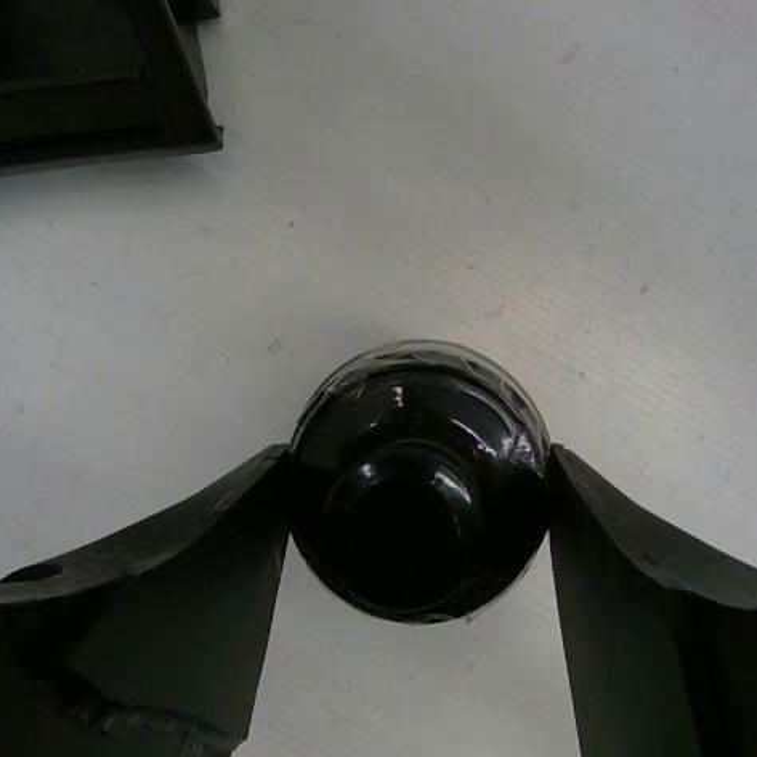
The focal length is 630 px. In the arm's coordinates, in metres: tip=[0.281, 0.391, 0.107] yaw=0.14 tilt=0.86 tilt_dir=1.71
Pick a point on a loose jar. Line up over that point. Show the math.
Loose jar: pixel (416, 497)
Spot straight below the gripper: (421, 464)
Gap right in the picture: about 0.001 m
Gap up in the picture: about -0.001 m
Picture right, in the arm's axes = (cos(yaw), sin(yaw)) = (cos(0.14), sin(0.14)) = (0.990, 0.140)
Picture up, in the arm's axes = (-sin(yaw), cos(yaw)) = (-0.140, 0.990)
Move = gap right * picture right + gap up * picture up = 0.001 * (0.990, 0.140) + (-0.001) * (-0.140, 0.990) = (0.001, -0.001) m
New position = tip + move = (0.281, 0.391) + (0.001, -0.001) = (0.282, 0.390) m
Distance to move = sqrt(0.001^2 + (-0.001)^2) = 0.001 m
Lined up already (within 0.02 m)? 0.001 < 0.02, so yes
